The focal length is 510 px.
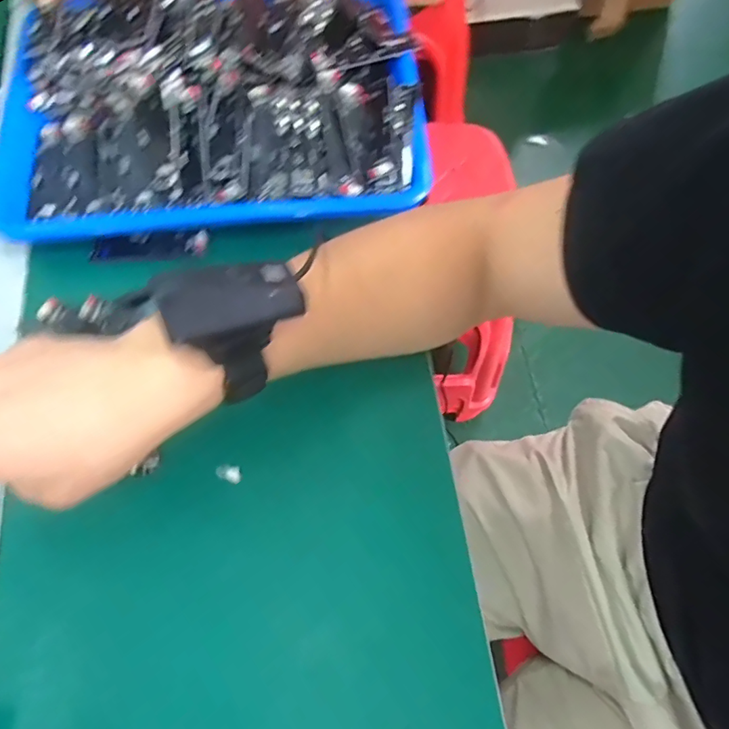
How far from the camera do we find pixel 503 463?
491 mm

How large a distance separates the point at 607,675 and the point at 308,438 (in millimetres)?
323

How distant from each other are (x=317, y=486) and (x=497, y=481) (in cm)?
20.0

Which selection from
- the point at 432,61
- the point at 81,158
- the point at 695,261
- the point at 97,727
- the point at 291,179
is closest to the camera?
the point at 695,261

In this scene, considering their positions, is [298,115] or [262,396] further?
[298,115]

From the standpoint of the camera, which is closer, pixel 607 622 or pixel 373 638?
pixel 373 638

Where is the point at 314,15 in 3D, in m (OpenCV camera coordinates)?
(-0.042, -0.292, 0.431)

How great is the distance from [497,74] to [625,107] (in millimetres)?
452

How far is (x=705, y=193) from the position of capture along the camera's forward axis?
8.27 inches

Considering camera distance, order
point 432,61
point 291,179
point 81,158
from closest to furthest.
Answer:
point 291,179 → point 81,158 → point 432,61

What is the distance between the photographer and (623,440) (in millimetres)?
452

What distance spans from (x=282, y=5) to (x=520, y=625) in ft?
1.96

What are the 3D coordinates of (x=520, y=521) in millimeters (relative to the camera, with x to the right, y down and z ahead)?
(138, 140, 456)

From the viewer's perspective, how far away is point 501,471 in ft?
1.59

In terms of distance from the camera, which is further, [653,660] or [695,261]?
[653,660]

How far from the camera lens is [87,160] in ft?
1.34

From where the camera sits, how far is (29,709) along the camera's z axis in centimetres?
28.9

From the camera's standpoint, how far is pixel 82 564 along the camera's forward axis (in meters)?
0.32

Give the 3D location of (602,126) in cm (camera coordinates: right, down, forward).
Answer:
(78.2, -78.0, 171.0)

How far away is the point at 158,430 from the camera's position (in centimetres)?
26.3

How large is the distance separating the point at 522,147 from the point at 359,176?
1.25m

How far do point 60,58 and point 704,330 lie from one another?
0.49m

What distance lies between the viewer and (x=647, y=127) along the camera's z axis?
0.724 ft
